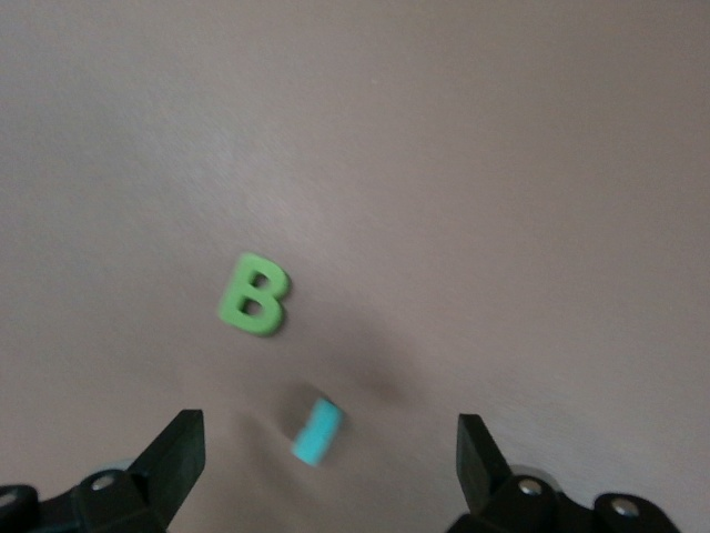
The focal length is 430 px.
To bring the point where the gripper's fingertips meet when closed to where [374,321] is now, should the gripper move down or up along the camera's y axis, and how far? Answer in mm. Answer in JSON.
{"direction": "up", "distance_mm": 40}

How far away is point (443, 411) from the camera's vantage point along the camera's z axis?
190mm

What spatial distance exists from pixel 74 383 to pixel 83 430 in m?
0.02

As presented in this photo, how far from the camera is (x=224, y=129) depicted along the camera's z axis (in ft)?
0.65

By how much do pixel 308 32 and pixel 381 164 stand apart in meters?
0.07

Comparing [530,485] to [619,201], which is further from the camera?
[619,201]

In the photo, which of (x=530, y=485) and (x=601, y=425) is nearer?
(x=530, y=485)

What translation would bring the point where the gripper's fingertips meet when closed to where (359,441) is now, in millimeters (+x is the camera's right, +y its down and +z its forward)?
(11, 12, 23)

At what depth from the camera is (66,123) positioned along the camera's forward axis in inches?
7.67

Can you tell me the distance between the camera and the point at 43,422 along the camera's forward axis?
0.599 feet

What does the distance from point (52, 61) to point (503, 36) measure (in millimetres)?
213

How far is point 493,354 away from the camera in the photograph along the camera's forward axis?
0.19 metres

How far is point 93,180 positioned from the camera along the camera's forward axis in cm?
19.3

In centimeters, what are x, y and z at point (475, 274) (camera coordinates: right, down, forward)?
(5.3, 0.2, 19.6)

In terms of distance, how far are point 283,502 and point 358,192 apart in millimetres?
140

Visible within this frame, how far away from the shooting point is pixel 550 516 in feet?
0.31

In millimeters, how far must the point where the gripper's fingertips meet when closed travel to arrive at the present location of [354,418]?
25

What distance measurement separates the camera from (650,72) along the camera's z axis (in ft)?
0.69

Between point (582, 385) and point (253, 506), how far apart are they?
0.508 feet

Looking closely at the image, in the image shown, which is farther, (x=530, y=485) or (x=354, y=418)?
(x=354, y=418)

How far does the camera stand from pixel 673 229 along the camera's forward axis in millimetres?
202

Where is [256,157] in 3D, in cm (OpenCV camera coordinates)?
(-4.7, -5.2, 19.7)

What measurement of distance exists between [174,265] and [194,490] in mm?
97

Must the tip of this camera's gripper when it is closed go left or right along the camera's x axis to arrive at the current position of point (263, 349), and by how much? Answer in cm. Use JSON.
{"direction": "left", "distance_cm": 3.1}

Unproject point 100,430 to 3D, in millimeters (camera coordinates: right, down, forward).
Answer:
(-111, 68, 183)
